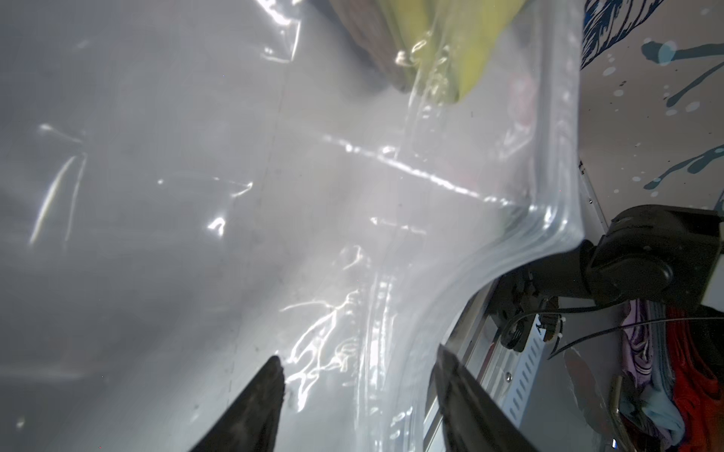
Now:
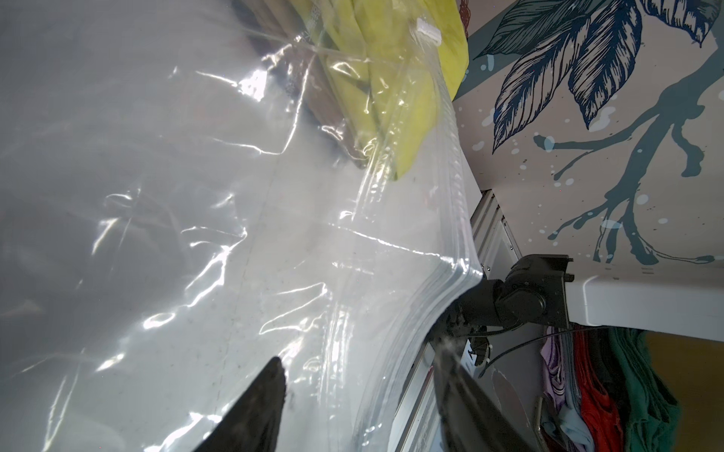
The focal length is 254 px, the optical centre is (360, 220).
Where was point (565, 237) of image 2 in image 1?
[671, 185]
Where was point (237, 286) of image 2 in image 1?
[246, 251]
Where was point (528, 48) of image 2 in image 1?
out of view
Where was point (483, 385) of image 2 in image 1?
[552, 364]
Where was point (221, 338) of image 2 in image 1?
[231, 316]
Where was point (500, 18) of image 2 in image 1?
out of view
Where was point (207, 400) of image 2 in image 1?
[219, 390]
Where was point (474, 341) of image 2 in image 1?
[543, 315]
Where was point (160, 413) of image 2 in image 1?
[158, 409]
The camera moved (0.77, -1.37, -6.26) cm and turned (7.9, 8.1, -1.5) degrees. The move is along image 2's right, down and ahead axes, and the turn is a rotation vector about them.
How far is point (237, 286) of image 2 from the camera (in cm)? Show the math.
In image 1: (246, 251)
Lens distortion: small
With the camera's turn undone = (246, 251) rotated by (-7.9, -8.1, 1.5) degrees = (194, 288)
Disparity in x = 194 - 237 = -43 px
Pixels from centre = 194 - 360 = -166 px
Depth = (focal length * move right - pixels from centre * move ahead) / disparity = (254 * 0.77 - (-166) * (-6.26)) / (-43) = (195.58 - 1039.16) / (-43) = -843.58 / (-43) = 19.6 cm
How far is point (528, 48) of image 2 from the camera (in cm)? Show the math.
In image 1: out of view, so can't triangulate
Estimated depth ≈ 46.5 cm
